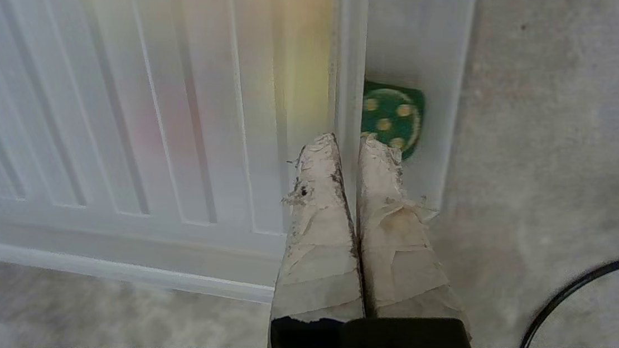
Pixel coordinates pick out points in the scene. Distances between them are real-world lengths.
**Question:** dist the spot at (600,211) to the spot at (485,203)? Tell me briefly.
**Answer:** About 0.094 m apart.

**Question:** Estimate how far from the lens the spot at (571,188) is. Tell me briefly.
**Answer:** Maybe 0.292 m.

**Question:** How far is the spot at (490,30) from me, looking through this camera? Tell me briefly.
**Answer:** The depth is 0.271 m.

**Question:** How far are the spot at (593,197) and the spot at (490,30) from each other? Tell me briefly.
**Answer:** My estimate is 0.163 m.

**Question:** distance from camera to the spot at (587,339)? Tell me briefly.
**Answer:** Close to 0.323 m.

